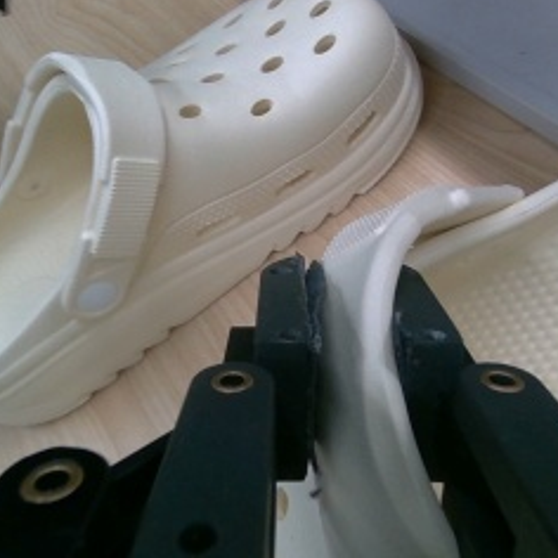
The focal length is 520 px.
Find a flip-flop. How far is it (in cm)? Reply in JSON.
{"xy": [176, 161], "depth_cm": 17.9}
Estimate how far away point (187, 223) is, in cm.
19.9
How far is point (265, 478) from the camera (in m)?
0.06
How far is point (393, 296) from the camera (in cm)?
9.3
